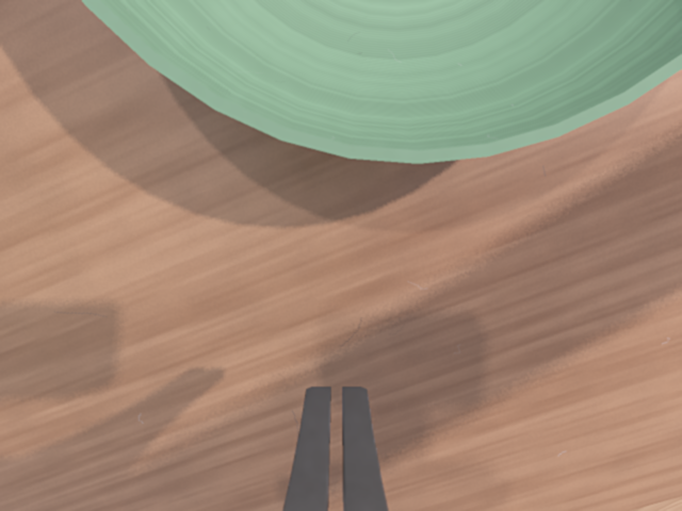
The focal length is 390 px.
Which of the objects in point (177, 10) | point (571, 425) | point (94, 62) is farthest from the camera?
point (571, 425)

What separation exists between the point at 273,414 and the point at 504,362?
0.106 m

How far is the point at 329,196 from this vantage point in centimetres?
14.9

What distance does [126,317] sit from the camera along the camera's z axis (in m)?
0.165

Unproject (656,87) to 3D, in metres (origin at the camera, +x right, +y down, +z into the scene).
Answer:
(0.110, -0.059, 0.137)

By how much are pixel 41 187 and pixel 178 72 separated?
0.324 ft

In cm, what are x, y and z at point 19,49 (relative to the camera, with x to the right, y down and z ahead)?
(-10.9, -7.0, 13.4)

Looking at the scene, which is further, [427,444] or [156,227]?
[427,444]

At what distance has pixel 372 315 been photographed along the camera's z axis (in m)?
0.165

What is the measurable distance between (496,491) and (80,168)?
0.233 m

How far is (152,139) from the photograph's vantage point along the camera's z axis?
14.3 cm

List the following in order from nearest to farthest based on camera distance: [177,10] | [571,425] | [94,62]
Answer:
1. [177,10]
2. [94,62]
3. [571,425]

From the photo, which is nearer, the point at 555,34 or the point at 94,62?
the point at 555,34

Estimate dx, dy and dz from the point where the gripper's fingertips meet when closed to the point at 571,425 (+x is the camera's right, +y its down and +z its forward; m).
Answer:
(0.108, 0.046, 0.090)

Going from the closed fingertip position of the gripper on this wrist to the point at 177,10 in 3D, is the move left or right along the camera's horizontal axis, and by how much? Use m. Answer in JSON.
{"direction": "left", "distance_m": 0.042}

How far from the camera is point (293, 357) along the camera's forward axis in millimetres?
171

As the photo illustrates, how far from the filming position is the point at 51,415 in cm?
18.0

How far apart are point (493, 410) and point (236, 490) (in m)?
0.131

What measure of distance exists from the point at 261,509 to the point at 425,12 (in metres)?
0.228

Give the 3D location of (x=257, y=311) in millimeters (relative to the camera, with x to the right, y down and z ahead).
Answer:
(-35, 23, 164)

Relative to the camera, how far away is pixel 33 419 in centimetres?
18.1

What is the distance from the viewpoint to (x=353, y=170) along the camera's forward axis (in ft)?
0.479

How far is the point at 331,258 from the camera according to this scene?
157 mm

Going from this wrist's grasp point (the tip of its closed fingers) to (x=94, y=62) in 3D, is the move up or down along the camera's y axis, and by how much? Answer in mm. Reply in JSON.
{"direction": "up", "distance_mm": 98}

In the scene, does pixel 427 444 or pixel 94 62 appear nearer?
pixel 94 62

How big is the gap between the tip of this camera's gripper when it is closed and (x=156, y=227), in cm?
10.3
